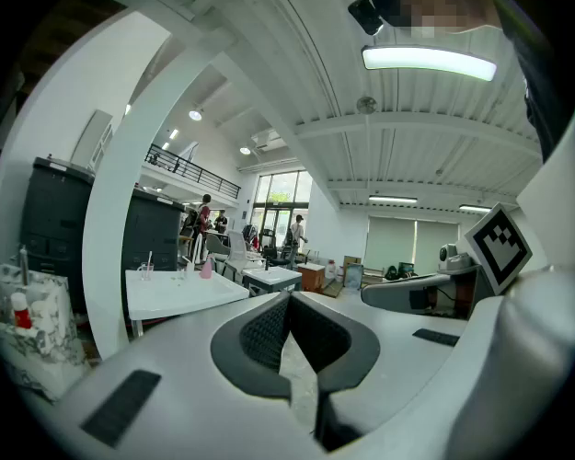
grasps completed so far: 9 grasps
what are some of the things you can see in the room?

tables, people, ceiling lights, windows, a railing

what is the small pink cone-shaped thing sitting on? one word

table

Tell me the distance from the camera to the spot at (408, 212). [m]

The distance from the camera to the spot at (408, 212) is 4.02 m.

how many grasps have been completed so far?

9 grasps have been completed so far.

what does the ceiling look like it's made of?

white corrugated metal

